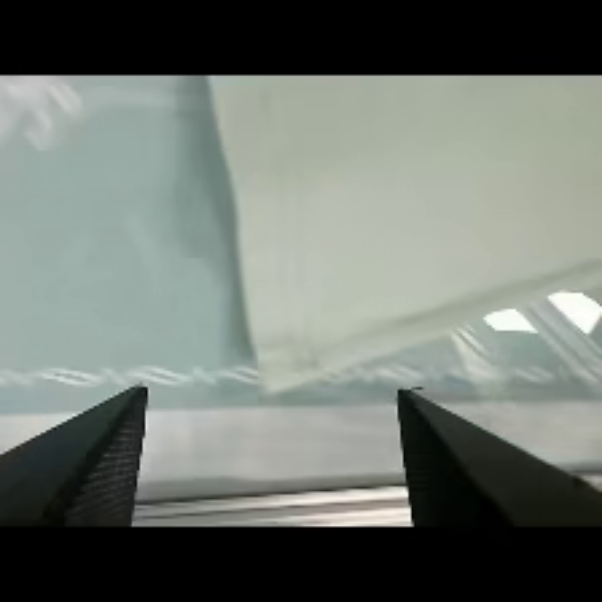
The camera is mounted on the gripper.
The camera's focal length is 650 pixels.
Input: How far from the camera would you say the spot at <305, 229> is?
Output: roughly 25.5 centimeters
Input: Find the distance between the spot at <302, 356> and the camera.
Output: roughly 29.1 centimeters
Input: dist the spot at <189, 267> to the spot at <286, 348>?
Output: roughly 6.0 centimeters
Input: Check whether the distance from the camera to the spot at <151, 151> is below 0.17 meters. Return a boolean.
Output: false
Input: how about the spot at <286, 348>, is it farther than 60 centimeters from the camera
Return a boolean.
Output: false
